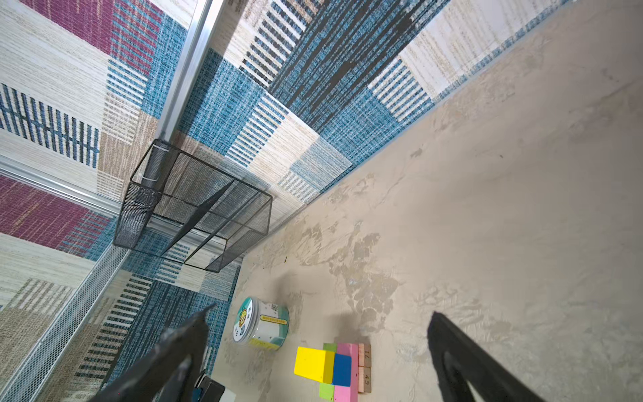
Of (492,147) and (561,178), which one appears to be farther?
(492,147)

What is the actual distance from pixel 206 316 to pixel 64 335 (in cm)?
33.9

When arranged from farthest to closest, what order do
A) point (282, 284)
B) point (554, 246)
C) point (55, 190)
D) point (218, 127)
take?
1. point (55, 190)
2. point (282, 284)
3. point (218, 127)
4. point (554, 246)

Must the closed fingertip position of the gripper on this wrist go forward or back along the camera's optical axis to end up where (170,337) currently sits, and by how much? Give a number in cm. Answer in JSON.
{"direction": "back", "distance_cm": 1.8}

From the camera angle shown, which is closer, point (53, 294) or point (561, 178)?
point (561, 178)

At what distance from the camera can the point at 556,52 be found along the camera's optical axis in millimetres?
289

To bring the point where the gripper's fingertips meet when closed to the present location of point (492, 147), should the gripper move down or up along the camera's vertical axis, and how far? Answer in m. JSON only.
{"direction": "up", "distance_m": 0.113}

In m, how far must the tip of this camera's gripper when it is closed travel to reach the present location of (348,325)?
0.300

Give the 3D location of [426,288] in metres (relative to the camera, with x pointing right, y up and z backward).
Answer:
(0.138, -0.107, -0.288)

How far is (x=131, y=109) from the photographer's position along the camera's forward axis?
1.619 ft

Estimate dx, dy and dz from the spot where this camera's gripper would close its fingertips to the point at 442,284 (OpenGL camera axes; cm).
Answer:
(15.2, -4.8, -18.1)

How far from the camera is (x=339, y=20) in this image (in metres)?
0.369

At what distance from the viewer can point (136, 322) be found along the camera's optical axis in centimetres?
66.8

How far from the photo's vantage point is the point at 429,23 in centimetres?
36.2

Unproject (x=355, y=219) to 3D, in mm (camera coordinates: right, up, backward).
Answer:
(75, -40, -456)

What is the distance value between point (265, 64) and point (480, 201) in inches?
16.12

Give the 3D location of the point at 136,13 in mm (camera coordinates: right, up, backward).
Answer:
(-297, 282, -369)

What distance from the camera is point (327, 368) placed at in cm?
26.7

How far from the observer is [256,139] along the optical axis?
1.788 feet

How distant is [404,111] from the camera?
1.536 ft

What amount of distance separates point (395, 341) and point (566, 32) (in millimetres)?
431

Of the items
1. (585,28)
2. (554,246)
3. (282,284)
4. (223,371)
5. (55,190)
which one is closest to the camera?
(554,246)

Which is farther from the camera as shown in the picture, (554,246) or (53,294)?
(53,294)

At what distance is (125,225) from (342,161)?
582 mm

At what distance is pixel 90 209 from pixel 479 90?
104.4cm

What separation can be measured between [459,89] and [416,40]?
0.360 ft

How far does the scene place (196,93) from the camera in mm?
469
